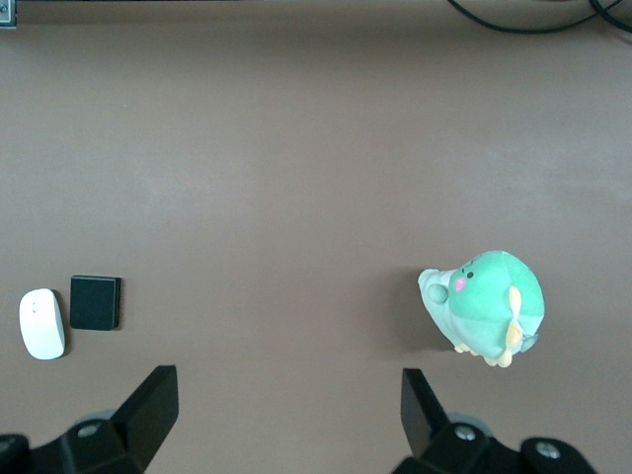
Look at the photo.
At a 90 mm opening, is the mouse narrow enough for the gripper fingers? (Y/N)
Answer:
Y
In the wrist camera image, does the mouse need to be moved right or left to be at the toy?
Answer:
right
